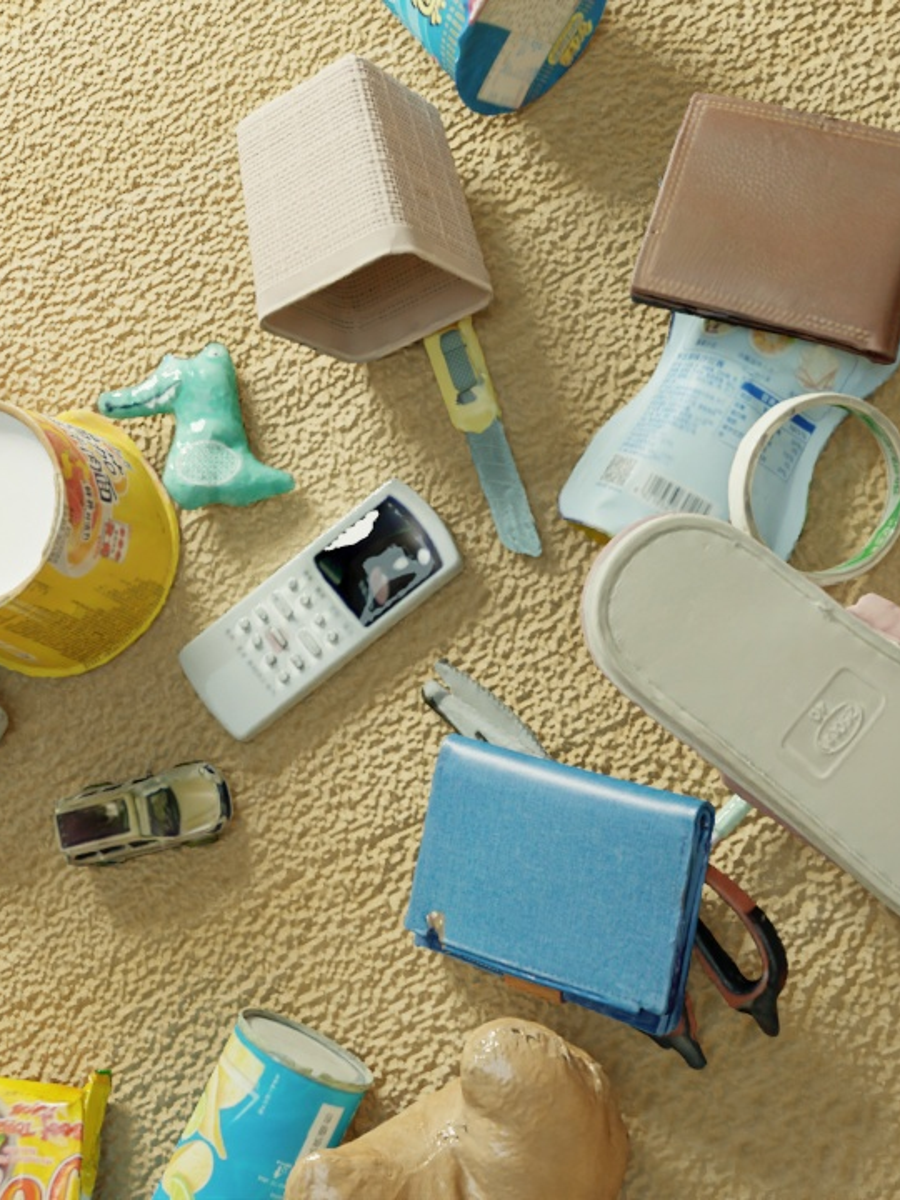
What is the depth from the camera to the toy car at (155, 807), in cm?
76.2
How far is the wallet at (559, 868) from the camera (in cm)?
68.0
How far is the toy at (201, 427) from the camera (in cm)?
78.5
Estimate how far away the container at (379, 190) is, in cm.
73.9
